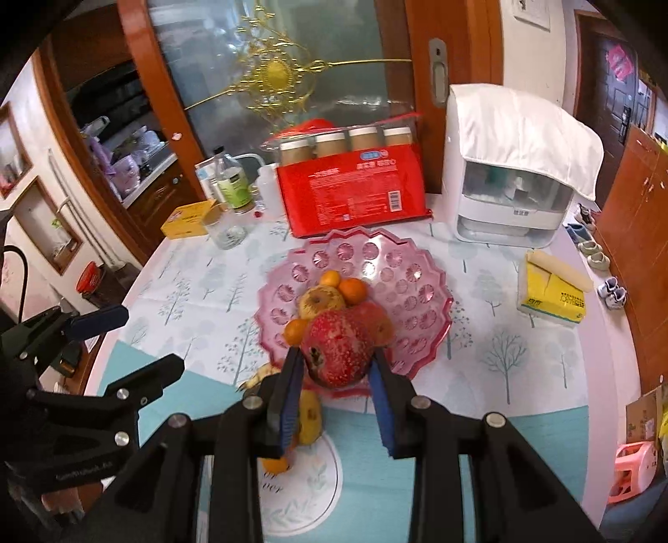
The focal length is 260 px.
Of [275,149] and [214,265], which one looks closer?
[275,149]

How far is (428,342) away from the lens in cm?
30.1

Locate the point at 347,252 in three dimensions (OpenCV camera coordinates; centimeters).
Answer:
(2.2, -6.0, 43.6)

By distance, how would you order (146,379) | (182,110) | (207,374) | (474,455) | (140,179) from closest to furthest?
(474,455) → (146,379) → (207,374) → (182,110) → (140,179)

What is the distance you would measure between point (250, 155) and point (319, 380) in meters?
0.55

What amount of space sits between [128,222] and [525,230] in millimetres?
1640

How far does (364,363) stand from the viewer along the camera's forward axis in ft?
0.33

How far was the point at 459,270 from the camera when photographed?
424 millimetres

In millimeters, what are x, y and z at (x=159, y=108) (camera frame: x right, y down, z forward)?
(-511, -522, 469)

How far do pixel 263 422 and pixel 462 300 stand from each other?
395 millimetres

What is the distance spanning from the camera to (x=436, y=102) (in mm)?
405

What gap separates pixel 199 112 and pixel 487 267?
0.81 meters

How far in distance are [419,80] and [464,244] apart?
0.36m

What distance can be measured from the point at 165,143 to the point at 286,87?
145.2 centimetres

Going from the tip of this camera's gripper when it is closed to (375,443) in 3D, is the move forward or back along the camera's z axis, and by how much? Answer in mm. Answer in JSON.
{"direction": "forward", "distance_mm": 157}

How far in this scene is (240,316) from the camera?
44.3cm

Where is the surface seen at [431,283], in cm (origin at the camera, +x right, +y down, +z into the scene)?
(14.1, -0.6, 35.7)

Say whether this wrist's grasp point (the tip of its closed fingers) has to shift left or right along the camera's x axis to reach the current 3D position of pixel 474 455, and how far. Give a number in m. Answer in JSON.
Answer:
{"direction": "right", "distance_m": 0.044}

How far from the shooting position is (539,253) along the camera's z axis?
30.5cm

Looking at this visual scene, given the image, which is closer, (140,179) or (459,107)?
(459,107)

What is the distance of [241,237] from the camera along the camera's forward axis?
0.57m

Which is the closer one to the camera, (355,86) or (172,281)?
(355,86)

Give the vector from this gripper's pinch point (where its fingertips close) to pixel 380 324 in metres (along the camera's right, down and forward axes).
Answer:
(0.058, 0.012, 0.198)

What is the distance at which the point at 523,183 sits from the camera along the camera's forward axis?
32.3cm

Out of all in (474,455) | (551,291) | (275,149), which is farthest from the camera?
(275,149)

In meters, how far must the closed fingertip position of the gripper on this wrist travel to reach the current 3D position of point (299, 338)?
0.21

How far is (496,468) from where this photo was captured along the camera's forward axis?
0.04 metres
